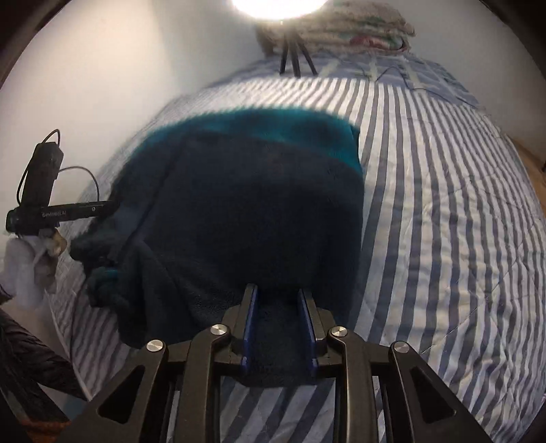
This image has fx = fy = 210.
Quick sanity check: the surface at <260, 208> more than 6.7 cm out from the camera?
[A] No
[B] Yes
Answer:
B
Quick sanity check: the surface at <433, 267> more than 20 cm out from the camera?
[A] Yes
[B] No
Answer:
B
Quick sanity check: the surface at <435, 249> more than 9 cm out from the camera?
[A] Yes
[B] No
Answer:
A
Quick sanity check: the surface at <355, 213> more than 28 cm out from the camera?
[A] No
[B] Yes
Answer:
A
Quick sanity check: the surface at <233, 147> more than 30 cm out from the camera?
[A] No
[B] Yes
Answer:
A
Quick sanity check: the surface at <427, 107> more than 10 cm out from the camera?
[A] No
[B] Yes
Answer:
B
